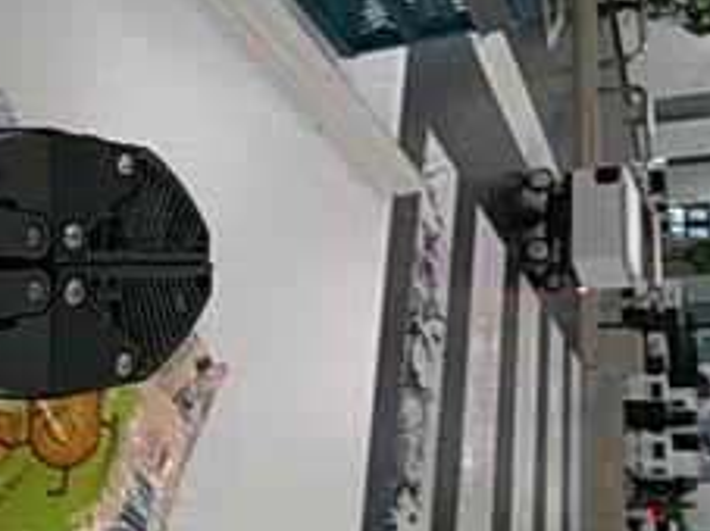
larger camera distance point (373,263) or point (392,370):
point (392,370)
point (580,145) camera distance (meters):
6.4
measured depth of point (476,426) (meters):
3.2
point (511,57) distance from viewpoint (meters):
4.2
